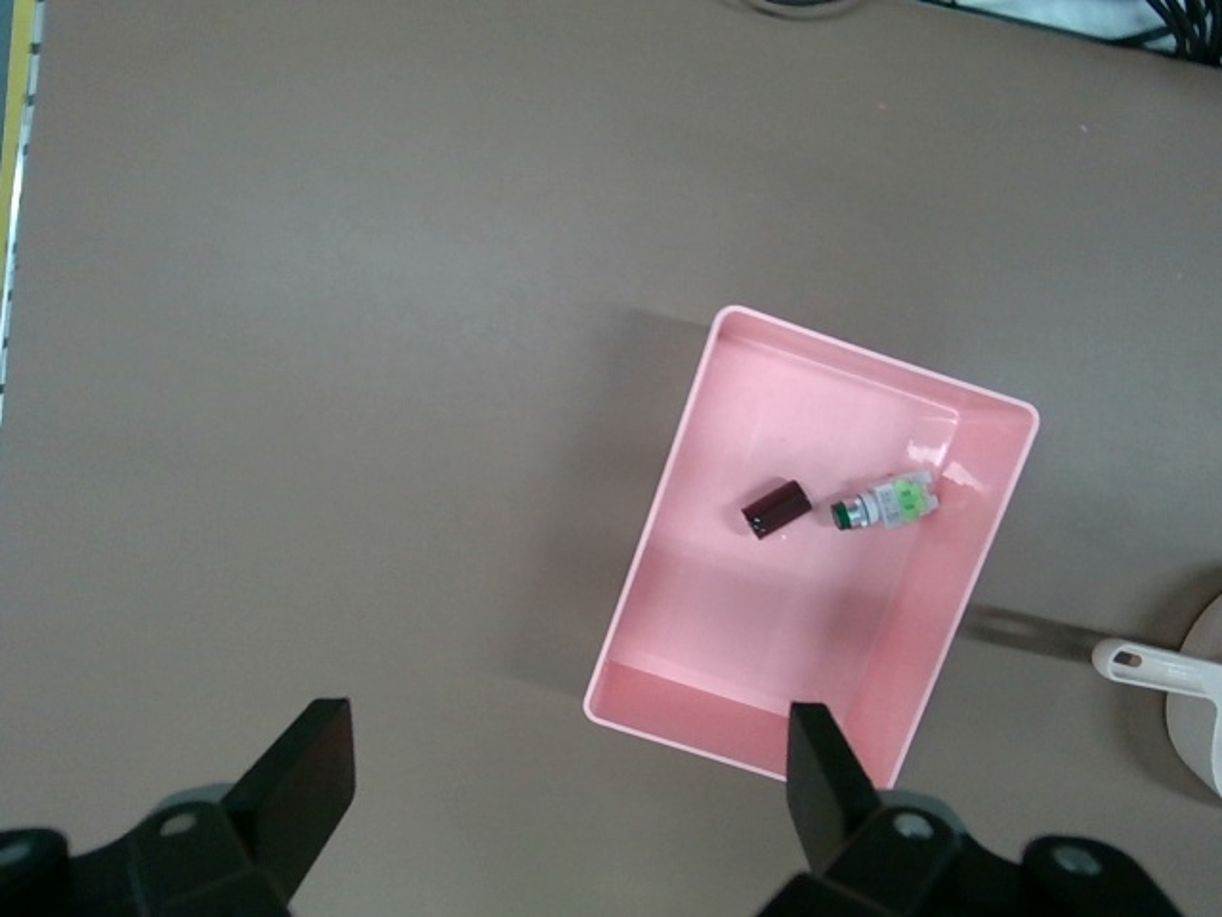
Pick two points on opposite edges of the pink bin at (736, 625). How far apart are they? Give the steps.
True size ≈ 25.1 cm
Opposite edges: (652, 508), (961, 614)
Size in the image = sqrt((961 - 652)^2 + (614 - 508)^2) = 327 px
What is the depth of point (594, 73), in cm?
59.1
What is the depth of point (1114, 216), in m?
0.602
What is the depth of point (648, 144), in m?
0.598
